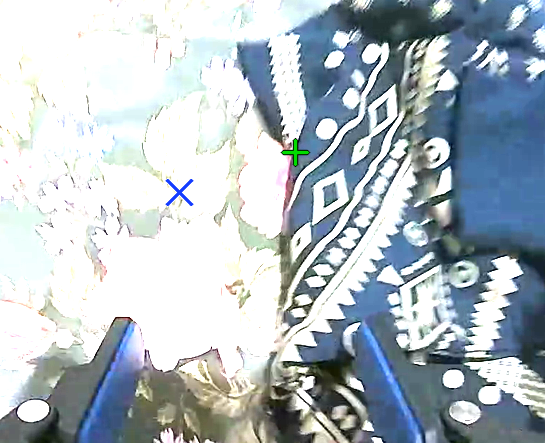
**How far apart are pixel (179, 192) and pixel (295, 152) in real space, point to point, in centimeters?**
5 cm

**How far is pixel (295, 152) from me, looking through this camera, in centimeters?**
19 cm

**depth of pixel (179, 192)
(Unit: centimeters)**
17 cm

